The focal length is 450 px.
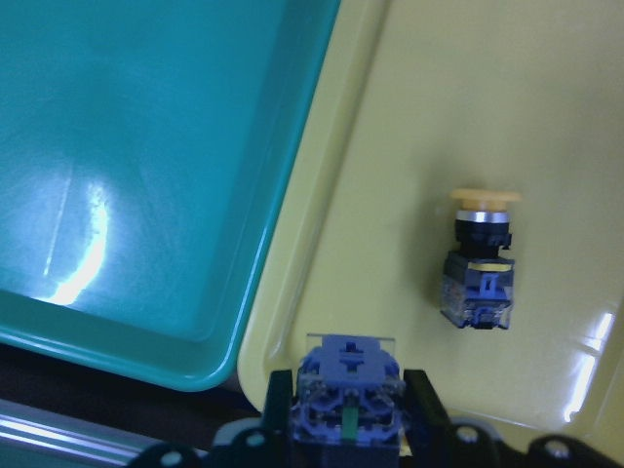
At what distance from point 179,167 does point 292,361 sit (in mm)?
136

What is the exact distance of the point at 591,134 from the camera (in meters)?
0.275

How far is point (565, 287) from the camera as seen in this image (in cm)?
28.6

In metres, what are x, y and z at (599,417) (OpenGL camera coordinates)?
(0.184, -0.122, -0.293)

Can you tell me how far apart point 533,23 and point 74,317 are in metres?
0.324

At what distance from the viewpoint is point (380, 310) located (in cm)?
28.2

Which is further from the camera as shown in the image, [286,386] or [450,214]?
[450,214]

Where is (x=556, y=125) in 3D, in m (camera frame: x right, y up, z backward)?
(0.145, 0.064, -0.273)

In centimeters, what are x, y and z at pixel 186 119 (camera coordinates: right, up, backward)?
(-7.7, 6.5, -26.4)

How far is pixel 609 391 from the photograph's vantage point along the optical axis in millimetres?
291

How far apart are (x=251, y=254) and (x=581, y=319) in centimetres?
21.4

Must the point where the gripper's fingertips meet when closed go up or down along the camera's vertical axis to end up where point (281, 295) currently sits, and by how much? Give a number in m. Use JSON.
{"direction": "up", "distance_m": 0.024}

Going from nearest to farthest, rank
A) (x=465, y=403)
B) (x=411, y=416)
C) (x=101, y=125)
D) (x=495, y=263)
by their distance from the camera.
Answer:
(x=411, y=416), (x=495, y=263), (x=101, y=125), (x=465, y=403)

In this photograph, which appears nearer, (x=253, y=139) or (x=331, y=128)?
(x=331, y=128)

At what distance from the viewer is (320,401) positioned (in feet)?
0.450

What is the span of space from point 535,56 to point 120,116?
0.812 ft

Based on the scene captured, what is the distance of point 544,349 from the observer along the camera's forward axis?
0.951 ft

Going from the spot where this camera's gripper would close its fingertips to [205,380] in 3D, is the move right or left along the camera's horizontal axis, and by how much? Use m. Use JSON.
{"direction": "left", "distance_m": 0.075}

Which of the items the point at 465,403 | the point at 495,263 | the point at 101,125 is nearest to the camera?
the point at 495,263

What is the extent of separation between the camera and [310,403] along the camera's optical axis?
137mm

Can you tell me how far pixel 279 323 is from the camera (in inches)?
10.21

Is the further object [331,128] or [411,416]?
[331,128]

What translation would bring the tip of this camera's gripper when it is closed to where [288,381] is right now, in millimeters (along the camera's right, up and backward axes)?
(-20, 11, 13)

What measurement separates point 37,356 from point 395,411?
0.245 m

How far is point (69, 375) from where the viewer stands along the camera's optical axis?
27.6cm

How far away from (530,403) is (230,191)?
0.773 ft

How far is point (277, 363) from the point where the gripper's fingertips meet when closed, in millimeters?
117
